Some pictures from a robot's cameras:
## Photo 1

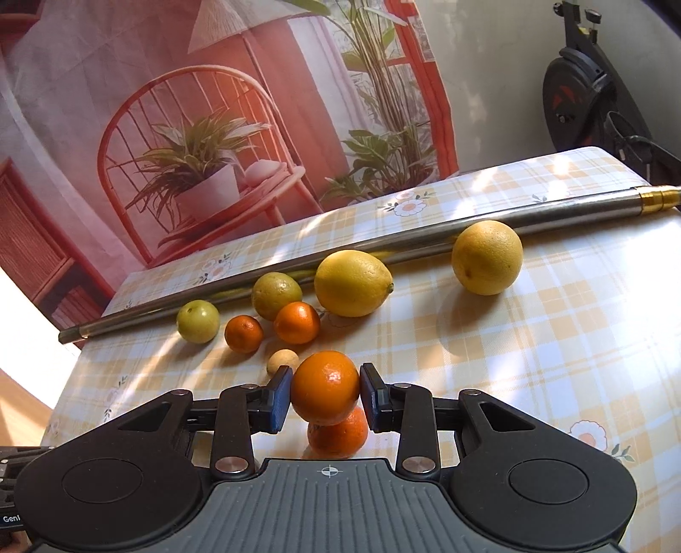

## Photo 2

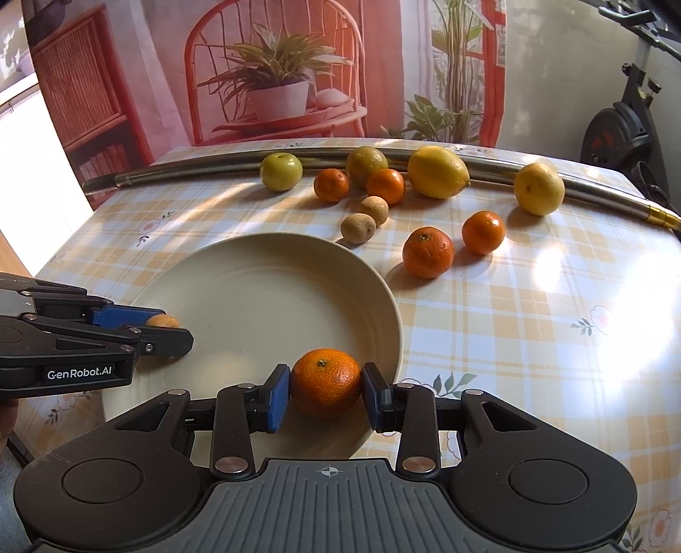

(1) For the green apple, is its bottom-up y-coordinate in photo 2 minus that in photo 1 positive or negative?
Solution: positive
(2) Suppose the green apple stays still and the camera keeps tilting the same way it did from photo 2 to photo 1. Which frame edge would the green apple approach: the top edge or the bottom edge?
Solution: the bottom edge
